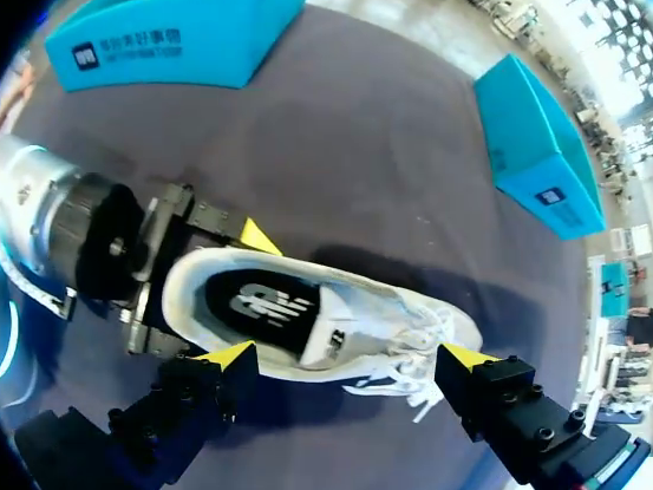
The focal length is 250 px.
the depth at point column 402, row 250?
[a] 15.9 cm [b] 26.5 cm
b
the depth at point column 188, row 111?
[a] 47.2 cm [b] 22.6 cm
b
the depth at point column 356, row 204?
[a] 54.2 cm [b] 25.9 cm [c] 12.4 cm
b
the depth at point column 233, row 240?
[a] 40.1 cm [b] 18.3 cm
b
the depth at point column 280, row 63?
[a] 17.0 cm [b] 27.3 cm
b
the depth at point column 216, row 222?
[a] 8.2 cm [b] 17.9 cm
b
